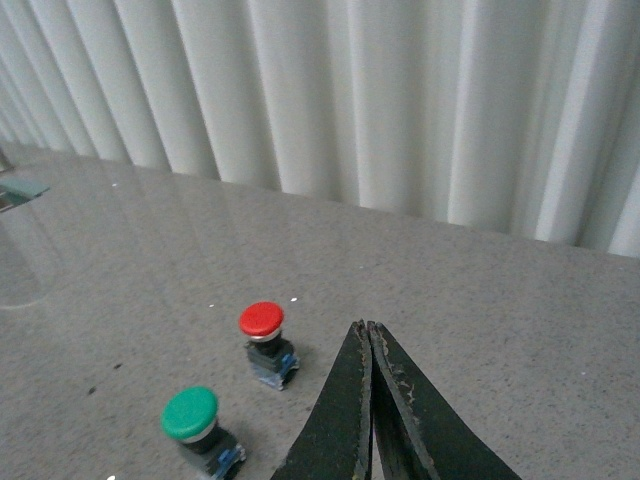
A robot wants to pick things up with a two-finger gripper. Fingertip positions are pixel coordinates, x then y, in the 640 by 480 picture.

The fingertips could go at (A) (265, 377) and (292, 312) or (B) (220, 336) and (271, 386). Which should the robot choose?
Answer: A

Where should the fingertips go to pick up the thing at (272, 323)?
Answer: [[233, 350], [299, 330]]

